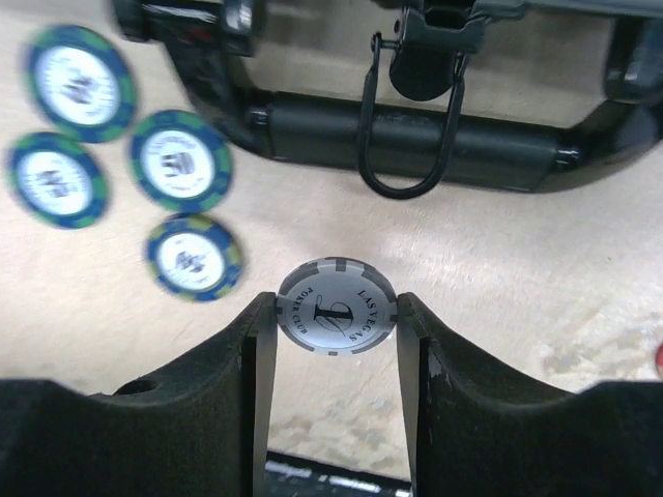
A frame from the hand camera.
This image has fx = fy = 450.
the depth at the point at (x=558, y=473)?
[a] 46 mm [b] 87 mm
a
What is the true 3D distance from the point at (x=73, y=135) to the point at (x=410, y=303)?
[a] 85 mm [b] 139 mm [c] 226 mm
b
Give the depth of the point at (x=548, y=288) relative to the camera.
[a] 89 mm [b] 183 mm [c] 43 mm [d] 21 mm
b
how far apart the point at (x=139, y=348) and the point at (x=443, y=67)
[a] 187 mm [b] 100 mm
a
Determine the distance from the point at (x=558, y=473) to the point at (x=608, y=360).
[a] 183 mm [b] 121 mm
a
